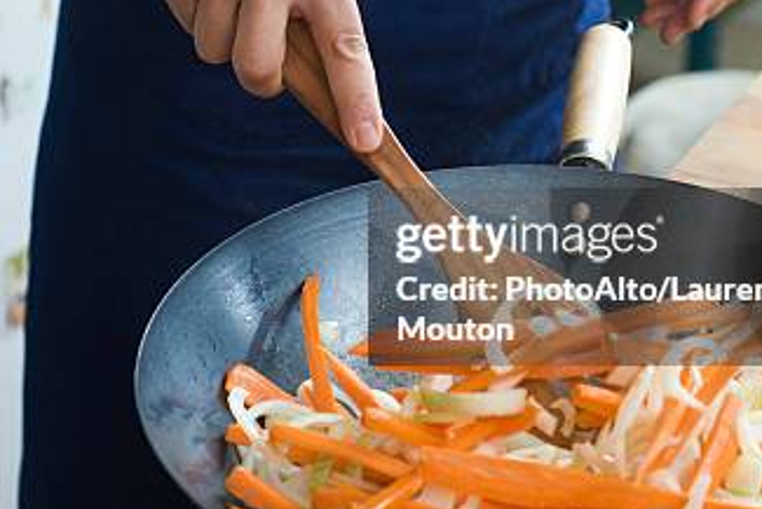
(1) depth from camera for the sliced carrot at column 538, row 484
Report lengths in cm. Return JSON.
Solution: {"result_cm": 117.1}
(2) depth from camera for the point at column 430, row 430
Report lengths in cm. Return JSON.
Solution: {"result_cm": 121.0}
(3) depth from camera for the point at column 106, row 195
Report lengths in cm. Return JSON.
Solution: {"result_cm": 167.3}
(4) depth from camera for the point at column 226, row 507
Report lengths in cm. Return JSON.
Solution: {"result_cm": 117.2}
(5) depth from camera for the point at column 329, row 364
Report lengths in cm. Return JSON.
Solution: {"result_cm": 127.9}
